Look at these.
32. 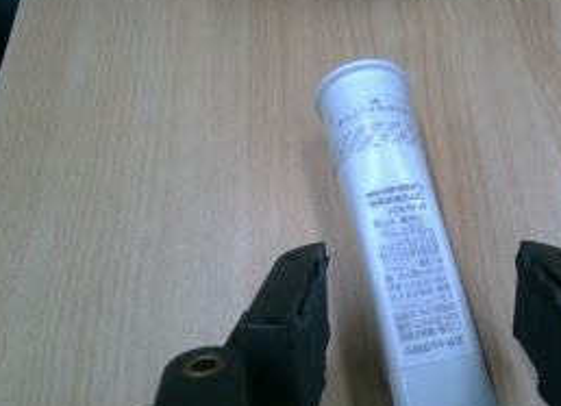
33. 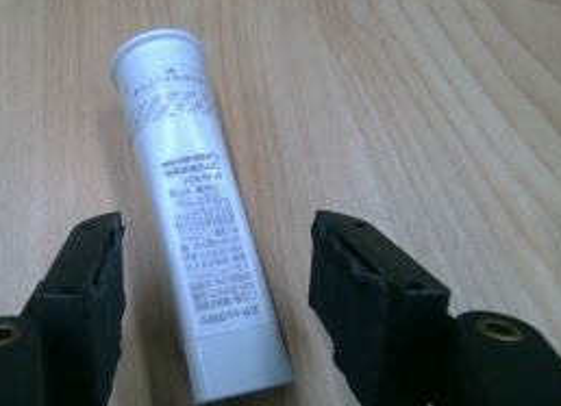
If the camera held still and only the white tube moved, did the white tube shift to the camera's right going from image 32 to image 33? no
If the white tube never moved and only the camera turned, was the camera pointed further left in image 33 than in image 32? no
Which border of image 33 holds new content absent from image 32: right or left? right
